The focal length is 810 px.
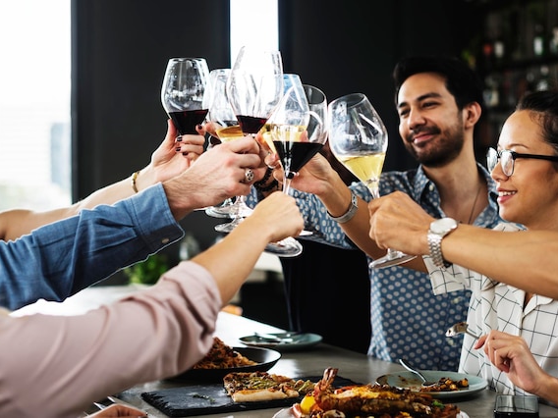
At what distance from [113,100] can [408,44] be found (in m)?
2.53

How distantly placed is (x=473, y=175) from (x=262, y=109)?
1.98 metres

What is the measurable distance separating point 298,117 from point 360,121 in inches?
8.1

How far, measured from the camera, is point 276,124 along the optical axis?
1595 mm

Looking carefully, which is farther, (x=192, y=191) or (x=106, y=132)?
(x=106, y=132)

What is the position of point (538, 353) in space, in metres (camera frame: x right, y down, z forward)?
(0.68, 0.38, 2.12)

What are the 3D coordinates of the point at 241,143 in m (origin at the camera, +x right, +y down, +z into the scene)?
(-0.08, -0.13, 1.63)

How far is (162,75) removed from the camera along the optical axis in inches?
231

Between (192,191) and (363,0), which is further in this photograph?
(363,0)

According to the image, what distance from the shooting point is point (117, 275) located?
5835mm

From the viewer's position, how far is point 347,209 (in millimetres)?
2367

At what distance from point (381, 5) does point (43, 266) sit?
17.8ft

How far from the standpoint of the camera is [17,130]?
5.73 m

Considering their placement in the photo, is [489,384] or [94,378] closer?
[94,378]

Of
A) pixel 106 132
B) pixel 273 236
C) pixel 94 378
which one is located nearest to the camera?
pixel 94 378

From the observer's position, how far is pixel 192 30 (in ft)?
19.6

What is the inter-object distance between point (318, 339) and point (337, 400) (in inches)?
39.3

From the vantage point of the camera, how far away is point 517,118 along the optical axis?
231 centimetres

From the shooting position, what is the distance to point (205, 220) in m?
5.99

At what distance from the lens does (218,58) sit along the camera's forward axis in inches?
238

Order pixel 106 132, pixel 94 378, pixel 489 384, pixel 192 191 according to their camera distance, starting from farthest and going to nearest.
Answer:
pixel 106 132
pixel 489 384
pixel 192 191
pixel 94 378

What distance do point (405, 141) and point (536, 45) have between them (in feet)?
9.81

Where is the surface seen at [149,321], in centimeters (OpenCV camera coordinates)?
(-18, 16, 112)
